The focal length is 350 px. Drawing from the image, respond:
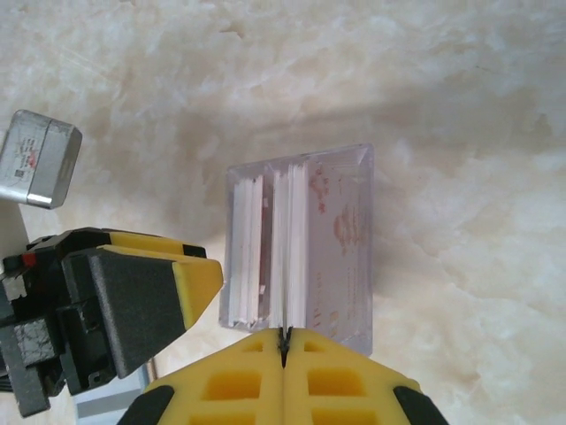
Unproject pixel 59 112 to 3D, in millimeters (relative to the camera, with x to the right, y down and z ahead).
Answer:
(-261, -122, 402)

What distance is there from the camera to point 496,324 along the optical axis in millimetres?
193

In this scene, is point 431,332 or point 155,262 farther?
point 431,332

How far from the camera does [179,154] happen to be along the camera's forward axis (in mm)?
311

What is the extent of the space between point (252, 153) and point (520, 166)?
180 mm

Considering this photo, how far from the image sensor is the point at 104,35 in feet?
1.248

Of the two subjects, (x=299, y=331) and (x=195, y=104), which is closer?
(x=299, y=331)

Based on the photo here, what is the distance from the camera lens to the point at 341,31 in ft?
0.836

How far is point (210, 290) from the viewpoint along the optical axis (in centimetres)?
18.8

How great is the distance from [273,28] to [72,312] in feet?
0.817

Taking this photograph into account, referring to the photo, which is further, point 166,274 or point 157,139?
point 157,139

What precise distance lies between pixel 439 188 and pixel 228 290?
5.63 inches

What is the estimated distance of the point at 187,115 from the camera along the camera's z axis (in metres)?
0.313

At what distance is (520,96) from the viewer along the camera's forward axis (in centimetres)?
20.0

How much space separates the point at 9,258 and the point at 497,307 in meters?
0.250

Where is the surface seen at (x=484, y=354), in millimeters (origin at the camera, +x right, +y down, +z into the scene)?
(113, 78, 194)

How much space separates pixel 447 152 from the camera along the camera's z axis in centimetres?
21.4

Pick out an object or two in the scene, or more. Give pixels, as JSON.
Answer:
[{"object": "tray", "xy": [346, 238]}]
